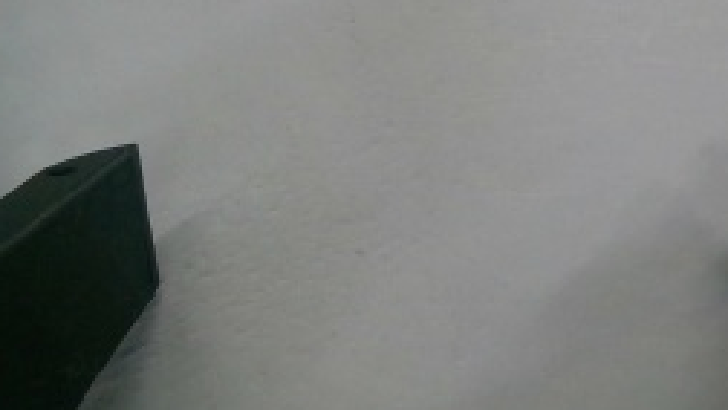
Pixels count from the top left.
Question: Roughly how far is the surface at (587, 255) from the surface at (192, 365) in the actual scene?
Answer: 6 centimetres

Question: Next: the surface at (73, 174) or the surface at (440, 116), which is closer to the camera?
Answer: the surface at (73, 174)

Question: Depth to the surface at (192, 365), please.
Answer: 10 centimetres

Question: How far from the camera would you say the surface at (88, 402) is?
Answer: 10 centimetres

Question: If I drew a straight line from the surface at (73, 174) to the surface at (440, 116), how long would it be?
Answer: 6 centimetres

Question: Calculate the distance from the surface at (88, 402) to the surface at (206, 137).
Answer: 5 centimetres

